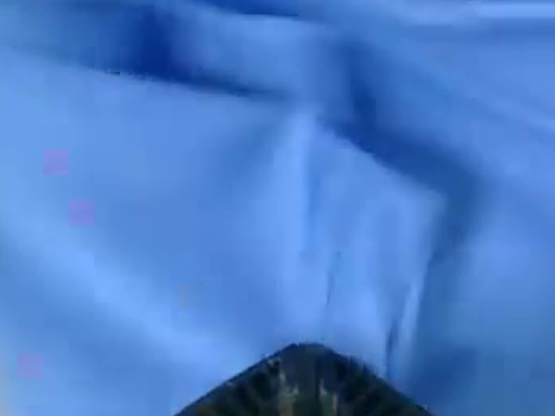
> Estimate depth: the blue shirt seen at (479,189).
119 mm from the camera.
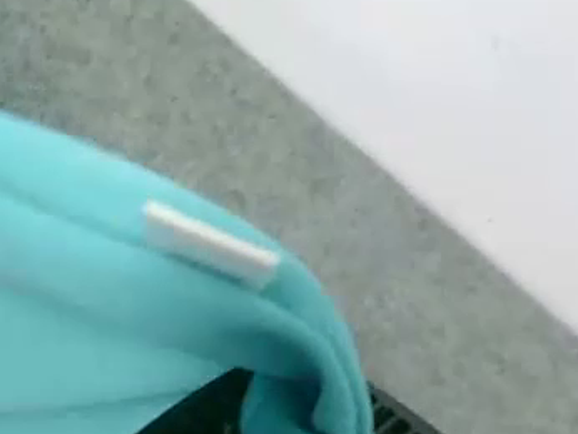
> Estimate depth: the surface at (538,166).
503 mm from the camera.
